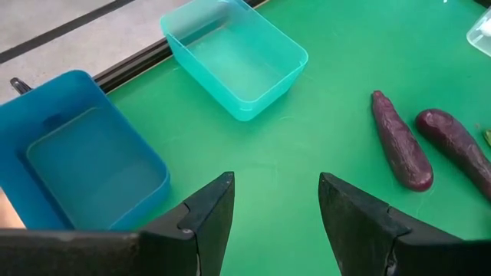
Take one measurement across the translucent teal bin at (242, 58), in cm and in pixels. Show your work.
Real span ≈ 13.5 cm
Edges: (197, 81), (262, 16)
Apparent span = √((262 − 197)² + (81 − 16)²) = 92 px
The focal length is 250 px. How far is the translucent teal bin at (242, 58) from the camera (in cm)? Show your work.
Distance from the camera = focal length × real span / apparent span = 250 × 13.5 / 92 = 36.7 cm
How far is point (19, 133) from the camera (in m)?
0.282
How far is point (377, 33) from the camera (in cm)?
46.5
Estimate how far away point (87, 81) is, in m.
0.301
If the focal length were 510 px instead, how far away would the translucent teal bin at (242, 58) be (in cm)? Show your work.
Distance from the camera = focal length × real span / apparent span = 510 × 13.5 / 92 = 74.8 cm
